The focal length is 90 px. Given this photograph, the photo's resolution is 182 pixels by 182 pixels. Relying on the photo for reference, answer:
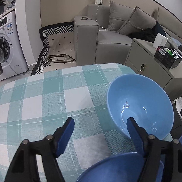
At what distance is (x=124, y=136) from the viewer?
0.417 feet

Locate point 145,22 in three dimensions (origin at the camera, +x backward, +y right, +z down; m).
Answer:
(-0.721, 0.616, -0.836)

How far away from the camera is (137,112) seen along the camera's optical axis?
0.224 metres

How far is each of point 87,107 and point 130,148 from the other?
0.530 ft

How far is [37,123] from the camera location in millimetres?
209

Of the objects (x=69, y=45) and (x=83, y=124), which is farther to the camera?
(x=69, y=45)

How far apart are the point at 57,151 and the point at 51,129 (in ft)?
0.539

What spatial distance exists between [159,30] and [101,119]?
4.386 ft

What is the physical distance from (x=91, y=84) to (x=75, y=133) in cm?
16.1

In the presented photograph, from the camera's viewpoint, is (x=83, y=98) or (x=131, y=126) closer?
(x=131, y=126)

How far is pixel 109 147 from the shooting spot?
0.600ft

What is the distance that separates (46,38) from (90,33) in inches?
38.41

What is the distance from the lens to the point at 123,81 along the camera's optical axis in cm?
20.8

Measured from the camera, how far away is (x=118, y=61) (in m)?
0.942

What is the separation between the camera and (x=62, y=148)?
2.82 inches

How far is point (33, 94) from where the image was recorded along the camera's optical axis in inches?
10.46

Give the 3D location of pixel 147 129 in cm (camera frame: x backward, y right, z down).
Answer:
(-18.3, 14.0, 9.6)

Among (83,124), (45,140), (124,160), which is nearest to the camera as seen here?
(45,140)

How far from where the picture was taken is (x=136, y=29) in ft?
2.702

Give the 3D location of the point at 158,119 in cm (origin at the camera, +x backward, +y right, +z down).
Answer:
(-17.1, 16.5, 6.9)

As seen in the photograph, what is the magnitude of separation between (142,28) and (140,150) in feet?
4.136

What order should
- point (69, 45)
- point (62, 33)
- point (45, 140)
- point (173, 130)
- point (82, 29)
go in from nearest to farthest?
point (45, 140), point (173, 130), point (82, 29), point (62, 33), point (69, 45)

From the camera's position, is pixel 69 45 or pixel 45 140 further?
pixel 69 45
